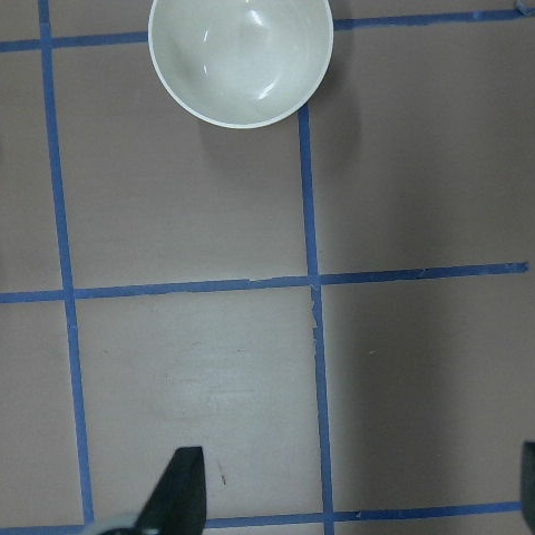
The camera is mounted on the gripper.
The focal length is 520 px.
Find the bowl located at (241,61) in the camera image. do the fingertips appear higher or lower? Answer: lower
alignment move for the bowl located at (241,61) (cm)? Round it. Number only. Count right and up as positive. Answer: (-9, +21)
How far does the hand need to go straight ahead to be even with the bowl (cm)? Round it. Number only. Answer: 34
